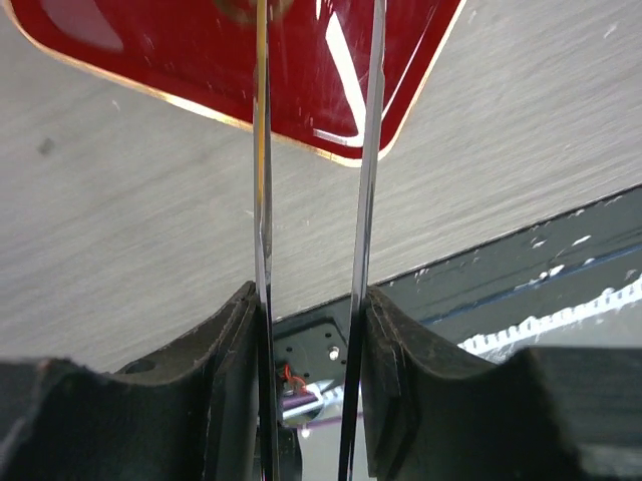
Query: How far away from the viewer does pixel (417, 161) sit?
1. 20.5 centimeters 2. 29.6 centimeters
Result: 2
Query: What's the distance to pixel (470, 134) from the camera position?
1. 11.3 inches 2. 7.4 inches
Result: 1
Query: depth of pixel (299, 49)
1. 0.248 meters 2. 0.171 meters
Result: 1
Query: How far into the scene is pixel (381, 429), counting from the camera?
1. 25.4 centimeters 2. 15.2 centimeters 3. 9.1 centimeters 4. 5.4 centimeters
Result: 3
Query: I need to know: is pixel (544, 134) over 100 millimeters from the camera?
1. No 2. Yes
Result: 2
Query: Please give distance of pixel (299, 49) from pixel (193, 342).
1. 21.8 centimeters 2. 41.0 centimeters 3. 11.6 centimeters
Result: 1
